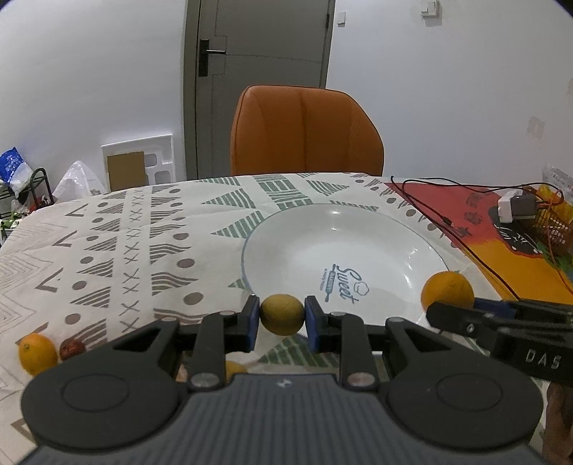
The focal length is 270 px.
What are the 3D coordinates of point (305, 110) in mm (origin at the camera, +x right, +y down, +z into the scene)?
(62, -369, 701)

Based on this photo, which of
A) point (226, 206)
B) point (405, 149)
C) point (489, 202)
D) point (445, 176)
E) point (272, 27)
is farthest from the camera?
point (272, 27)

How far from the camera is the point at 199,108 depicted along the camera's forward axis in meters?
1.381

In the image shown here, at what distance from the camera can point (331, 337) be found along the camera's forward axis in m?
0.098

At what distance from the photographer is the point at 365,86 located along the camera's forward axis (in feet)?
3.869

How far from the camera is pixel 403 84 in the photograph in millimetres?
938

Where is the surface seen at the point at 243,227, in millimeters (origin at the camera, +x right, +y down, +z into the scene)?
(-49, -14, 328)

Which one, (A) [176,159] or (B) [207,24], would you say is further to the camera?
(A) [176,159]

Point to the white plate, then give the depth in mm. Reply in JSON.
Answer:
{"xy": [287, 247], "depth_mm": 281}

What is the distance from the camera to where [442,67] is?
28.04 inches

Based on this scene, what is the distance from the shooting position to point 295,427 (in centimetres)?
4.4

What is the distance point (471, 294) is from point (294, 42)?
5.559ft

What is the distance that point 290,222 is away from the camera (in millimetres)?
294

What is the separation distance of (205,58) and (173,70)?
7.66 inches

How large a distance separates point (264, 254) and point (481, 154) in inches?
34.05

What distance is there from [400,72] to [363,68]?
293 mm

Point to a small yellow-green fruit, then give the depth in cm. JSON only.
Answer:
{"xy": [282, 314], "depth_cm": 12.9}

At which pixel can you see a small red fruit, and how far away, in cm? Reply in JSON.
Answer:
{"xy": [71, 350], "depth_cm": 14.6}

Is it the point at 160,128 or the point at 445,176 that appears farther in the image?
the point at 160,128

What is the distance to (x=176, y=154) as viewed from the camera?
58.53 inches
